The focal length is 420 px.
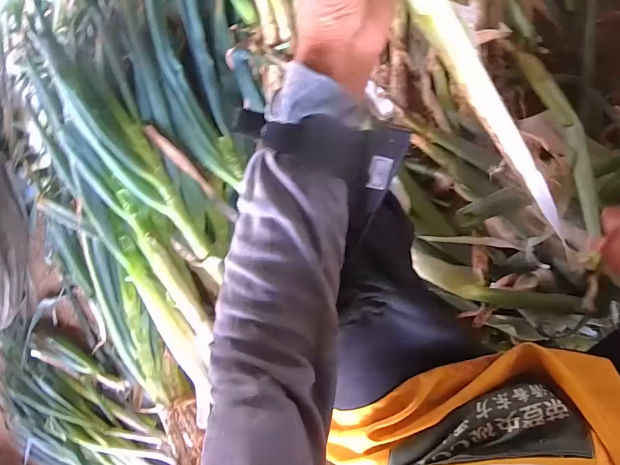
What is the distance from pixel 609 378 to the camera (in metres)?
0.339

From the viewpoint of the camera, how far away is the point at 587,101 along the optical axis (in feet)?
2.020

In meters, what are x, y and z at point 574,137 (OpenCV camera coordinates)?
(0.410, -0.145, 0.555)

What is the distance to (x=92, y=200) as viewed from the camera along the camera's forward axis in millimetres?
762

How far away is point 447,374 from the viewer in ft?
1.291

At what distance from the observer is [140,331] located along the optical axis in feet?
2.643

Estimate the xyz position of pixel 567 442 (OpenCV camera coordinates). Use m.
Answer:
(0.237, 0.223, 0.327)

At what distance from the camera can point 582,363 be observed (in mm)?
359

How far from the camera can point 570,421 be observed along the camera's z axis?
338 mm

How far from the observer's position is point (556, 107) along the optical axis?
58.0cm

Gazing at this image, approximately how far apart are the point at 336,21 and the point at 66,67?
71.0cm

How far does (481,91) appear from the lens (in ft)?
1.152

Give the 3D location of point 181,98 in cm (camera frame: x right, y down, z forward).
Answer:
(-26.1, -24.6, 76.7)
